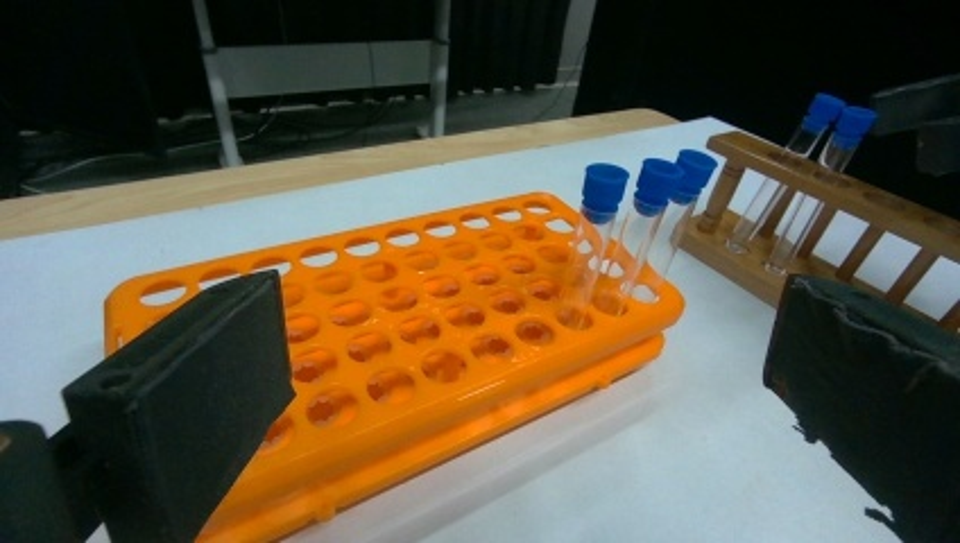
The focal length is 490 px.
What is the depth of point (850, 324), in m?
0.07
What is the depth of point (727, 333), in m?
0.30
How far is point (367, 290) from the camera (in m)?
0.22
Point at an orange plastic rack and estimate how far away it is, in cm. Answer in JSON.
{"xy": [438, 356], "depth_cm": 20.0}
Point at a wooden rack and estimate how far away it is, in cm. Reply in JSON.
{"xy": [890, 216], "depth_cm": 26.3}
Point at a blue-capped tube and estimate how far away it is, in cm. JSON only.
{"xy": [605, 179], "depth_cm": 18.2}
